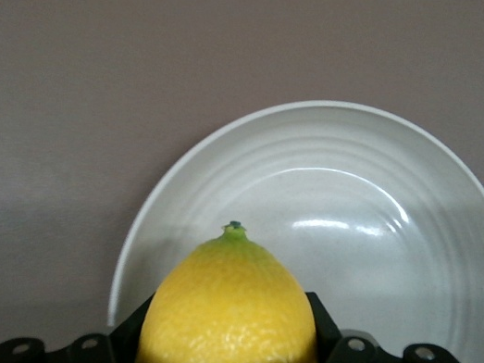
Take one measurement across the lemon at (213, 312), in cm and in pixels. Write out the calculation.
Real size ≈ 5.4 cm
Opposite edges: (147, 312), (312, 312)
Size in pixels = 312 − 147 = 165 px
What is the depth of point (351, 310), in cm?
18.7
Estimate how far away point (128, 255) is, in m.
0.15
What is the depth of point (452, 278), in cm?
19.5
